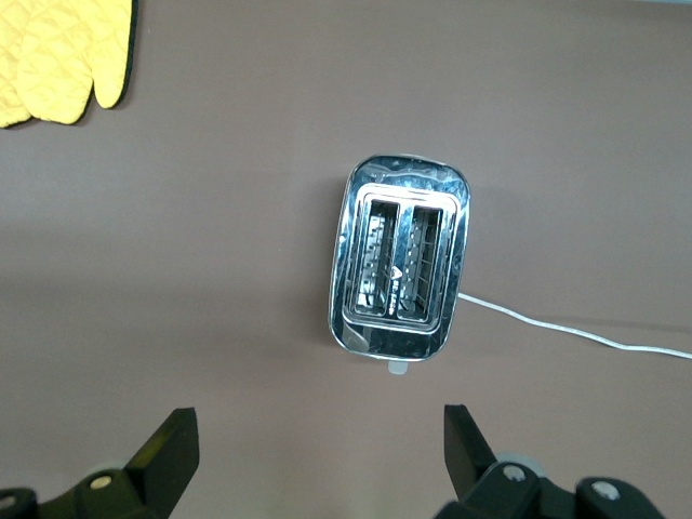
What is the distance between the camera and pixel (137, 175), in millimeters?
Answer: Roughly 676 millimeters.
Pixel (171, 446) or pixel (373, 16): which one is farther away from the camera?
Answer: Probably pixel (373, 16).
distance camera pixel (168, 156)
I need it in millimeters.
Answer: Estimated at 675 millimeters.
